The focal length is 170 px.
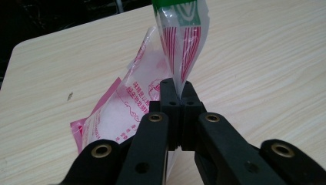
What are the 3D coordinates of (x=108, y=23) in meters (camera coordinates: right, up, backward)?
(-0.125, 0.157, -0.379)

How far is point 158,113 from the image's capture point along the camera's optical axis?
0.079 meters

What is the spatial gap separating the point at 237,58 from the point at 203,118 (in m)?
0.226

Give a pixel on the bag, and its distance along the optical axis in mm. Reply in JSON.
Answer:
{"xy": [183, 37], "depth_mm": 93}

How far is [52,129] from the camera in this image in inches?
8.52

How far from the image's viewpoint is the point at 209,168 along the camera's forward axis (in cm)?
7.0

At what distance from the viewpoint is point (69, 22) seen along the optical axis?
1.524 metres

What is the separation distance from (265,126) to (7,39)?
1.483 metres

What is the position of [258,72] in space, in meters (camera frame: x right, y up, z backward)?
(0.142, 0.029, -0.246)

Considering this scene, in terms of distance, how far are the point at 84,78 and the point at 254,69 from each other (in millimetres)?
267

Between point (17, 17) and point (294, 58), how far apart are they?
1.450 meters

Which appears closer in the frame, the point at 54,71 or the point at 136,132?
the point at 136,132

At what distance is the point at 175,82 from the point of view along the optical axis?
0.099 meters

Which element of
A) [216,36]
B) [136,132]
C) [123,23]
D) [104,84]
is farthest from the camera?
[123,23]

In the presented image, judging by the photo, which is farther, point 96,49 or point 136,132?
point 96,49

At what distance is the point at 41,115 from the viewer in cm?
23.3

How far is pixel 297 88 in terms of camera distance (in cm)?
22.2

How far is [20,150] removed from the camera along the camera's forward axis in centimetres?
20.2
